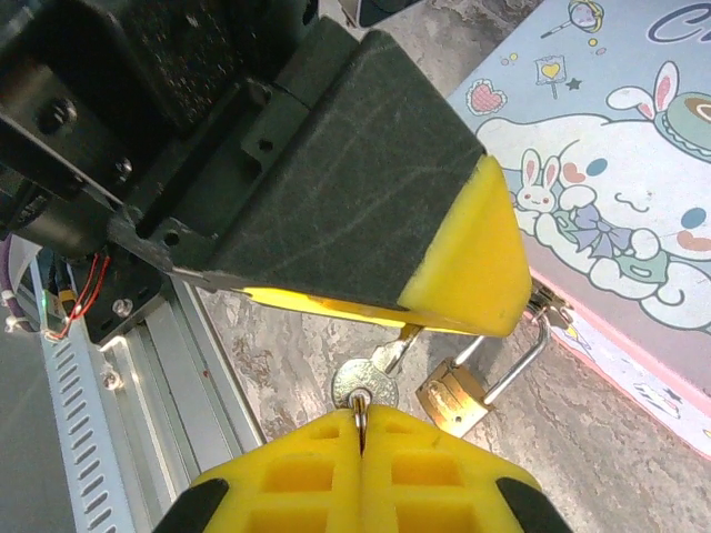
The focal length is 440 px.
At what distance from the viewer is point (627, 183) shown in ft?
0.492

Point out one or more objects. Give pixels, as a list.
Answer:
- key (367, 385)

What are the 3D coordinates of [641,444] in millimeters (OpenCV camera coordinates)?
(119, 74, 179)

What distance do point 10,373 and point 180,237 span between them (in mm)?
371

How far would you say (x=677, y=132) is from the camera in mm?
150

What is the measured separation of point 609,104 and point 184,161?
0.158 m

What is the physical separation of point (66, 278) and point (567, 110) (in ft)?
1.225

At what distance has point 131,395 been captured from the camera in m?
0.285

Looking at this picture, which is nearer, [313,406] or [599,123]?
[599,123]

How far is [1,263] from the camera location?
36.7cm

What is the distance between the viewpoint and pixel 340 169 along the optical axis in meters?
0.079

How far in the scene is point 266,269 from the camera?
75 mm

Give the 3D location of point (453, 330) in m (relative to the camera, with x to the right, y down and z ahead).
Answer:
(0.021, 0.014, 0.094)

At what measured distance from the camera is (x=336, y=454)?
71 millimetres

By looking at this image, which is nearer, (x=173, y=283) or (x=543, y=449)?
(x=543, y=449)

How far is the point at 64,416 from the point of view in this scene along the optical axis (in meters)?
0.299

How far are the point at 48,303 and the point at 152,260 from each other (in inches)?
13.18

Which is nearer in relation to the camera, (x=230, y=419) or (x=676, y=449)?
(x=676, y=449)
